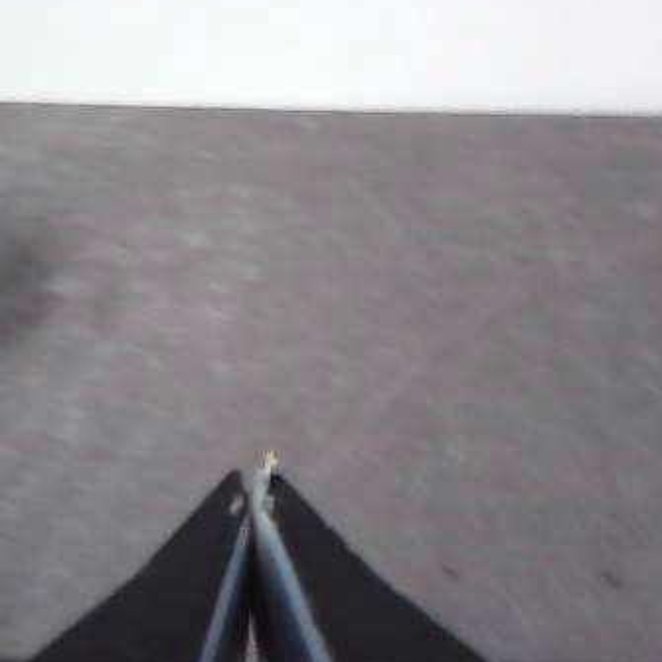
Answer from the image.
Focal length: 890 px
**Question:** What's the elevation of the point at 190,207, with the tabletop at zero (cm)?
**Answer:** 0.0cm

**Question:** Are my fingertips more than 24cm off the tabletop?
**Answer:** No

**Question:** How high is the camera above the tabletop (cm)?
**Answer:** 22.2cm

